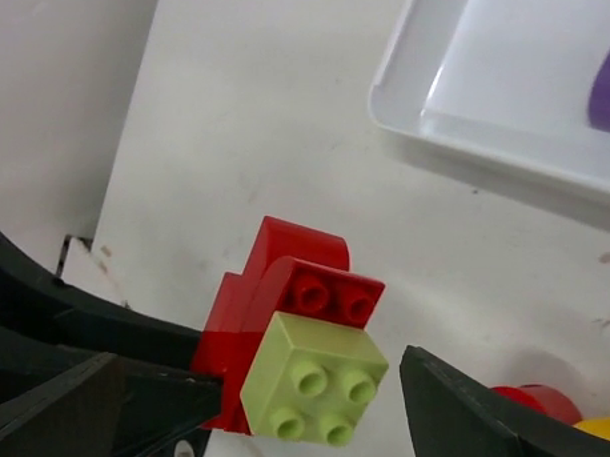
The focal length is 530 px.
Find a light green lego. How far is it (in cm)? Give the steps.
Pixel: (317, 372)
Edge pixels: (250, 368), (373, 397)
Apparent size = √((373 - 250)² + (397 - 368)²) = 126 px
True size ≈ 3.6 cm
Depth = focal length · true size / apparent size = 530 · 3.6 / 126 = 15.1 cm
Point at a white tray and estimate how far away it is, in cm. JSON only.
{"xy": [494, 56], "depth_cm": 25.8}
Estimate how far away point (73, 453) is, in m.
0.116
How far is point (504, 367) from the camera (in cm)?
24.3
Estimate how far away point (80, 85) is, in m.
0.619
